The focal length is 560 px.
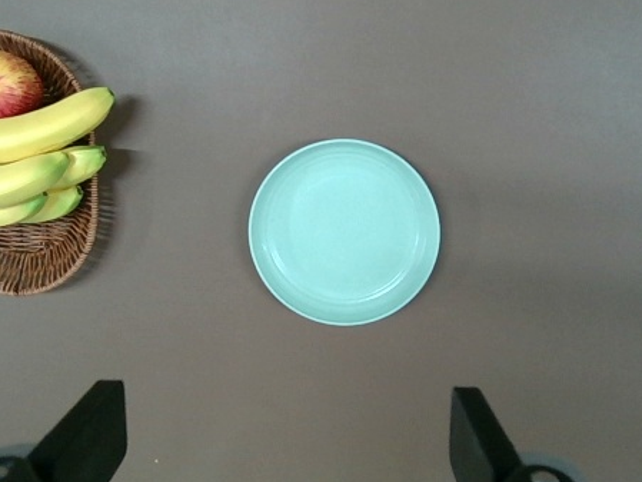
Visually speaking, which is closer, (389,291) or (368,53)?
(368,53)

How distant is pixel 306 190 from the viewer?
23.21 inches

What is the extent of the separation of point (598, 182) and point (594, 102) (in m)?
0.083

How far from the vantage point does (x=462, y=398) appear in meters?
0.145

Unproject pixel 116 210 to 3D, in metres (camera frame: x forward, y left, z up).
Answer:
(0.613, 0.226, 0.034)

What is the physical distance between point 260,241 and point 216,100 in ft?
0.508

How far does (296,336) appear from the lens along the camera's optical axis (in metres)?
0.636

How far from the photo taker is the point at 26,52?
1.793 ft

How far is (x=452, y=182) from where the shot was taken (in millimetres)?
580

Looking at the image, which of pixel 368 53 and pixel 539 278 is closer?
pixel 368 53

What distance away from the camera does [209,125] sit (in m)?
0.583

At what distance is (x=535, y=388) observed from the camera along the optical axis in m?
0.630

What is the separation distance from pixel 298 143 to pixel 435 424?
0.357 metres

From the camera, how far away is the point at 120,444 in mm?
153

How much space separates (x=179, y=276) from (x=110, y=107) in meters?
0.198

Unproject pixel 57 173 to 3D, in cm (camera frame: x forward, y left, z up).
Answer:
(52.3, 25.0, 6.4)

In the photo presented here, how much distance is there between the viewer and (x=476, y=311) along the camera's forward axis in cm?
61.3

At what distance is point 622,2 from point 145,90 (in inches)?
19.33

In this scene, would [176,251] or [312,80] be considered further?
[176,251]

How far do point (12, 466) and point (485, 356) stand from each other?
22.70 inches

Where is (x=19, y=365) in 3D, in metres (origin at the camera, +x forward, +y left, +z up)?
(0.670, 0.361, -0.148)
